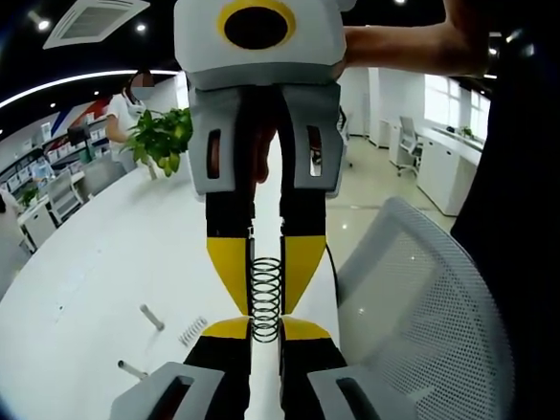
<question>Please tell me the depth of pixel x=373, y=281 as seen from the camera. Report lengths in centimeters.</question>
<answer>26.3 cm</answer>
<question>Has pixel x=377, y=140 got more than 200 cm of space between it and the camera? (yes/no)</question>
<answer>Yes</answer>
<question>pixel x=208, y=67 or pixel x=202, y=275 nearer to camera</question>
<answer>Pixel x=208, y=67</answer>
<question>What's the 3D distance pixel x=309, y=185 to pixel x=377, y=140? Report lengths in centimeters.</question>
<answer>476.8 cm</answer>
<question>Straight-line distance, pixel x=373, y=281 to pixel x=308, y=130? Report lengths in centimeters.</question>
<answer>25.2 cm</answer>
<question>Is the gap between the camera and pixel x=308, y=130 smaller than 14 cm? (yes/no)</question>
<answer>Yes</answer>
